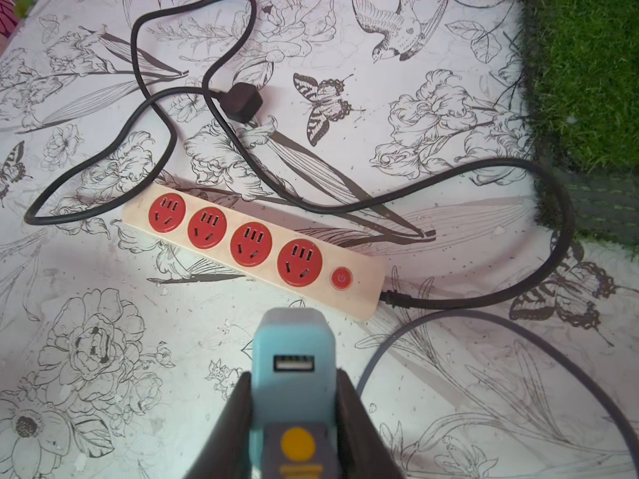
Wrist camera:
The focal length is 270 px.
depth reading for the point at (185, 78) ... 32.6 centimeters
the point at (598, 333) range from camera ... 22.5 centimeters
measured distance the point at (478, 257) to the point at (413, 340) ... 8.7 centimeters
